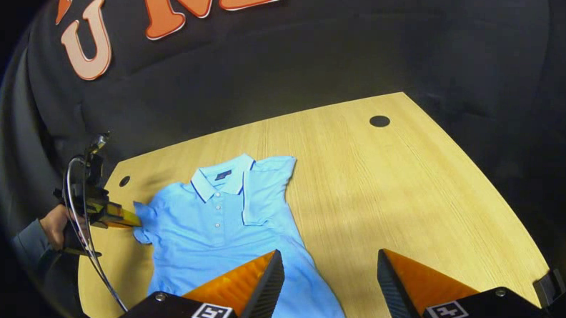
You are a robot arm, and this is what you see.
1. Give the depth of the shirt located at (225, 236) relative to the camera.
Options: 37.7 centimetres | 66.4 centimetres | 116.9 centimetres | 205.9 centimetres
37.7 centimetres
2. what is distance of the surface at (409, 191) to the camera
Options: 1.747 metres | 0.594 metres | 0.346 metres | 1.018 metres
0.346 metres
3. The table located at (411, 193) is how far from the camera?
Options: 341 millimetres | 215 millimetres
341 millimetres
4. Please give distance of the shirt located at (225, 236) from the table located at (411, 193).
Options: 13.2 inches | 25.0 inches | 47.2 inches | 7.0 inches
13.2 inches
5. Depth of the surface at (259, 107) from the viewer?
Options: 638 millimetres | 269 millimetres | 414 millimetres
638 millimetres
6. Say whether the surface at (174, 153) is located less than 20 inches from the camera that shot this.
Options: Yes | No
No
